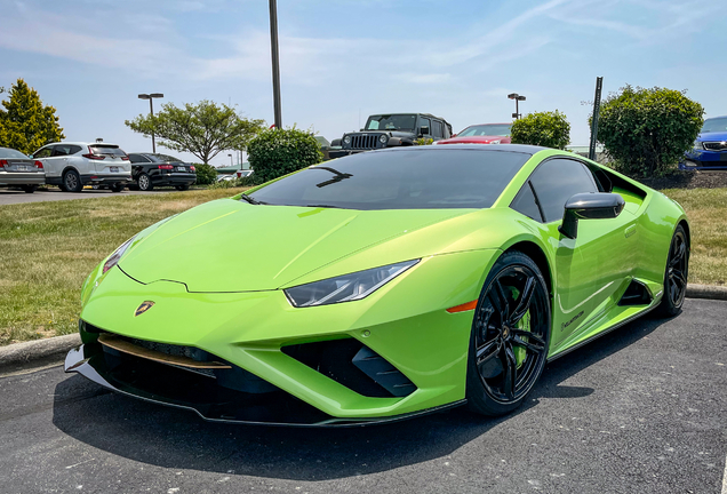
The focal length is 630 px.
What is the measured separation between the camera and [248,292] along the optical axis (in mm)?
2361

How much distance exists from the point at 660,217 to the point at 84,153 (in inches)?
662

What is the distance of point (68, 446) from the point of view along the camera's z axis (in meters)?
2.48

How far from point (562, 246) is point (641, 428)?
3.08 ft

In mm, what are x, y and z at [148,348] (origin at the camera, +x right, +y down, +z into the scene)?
(-807, 379, 2359)

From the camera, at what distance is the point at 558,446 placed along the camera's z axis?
249cm

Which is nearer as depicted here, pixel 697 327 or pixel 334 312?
pixel 334 312

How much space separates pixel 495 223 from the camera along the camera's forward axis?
2818mm

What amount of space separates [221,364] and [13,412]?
4.32 feet

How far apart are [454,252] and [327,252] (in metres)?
0.51

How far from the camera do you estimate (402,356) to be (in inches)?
89.8

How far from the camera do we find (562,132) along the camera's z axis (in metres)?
15.1

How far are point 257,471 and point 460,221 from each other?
1.31 m

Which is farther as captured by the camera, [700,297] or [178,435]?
[700,297]

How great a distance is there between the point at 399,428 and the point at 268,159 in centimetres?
1223

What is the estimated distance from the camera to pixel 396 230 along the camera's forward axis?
266 centimetres

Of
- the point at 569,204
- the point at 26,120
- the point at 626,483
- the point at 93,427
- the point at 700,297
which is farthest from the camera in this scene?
the point at 26,120

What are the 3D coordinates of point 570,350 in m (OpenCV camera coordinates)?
(1.09, 0.55, 3.32)

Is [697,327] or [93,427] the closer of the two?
[93,427]

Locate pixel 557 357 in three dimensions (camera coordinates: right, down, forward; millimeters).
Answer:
(984, 560, 3201)

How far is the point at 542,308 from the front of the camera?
9.80 ft

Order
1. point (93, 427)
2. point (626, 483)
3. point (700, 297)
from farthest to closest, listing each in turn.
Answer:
point (700, 297), point (93, 427), point (626, 483)

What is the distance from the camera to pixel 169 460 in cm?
234
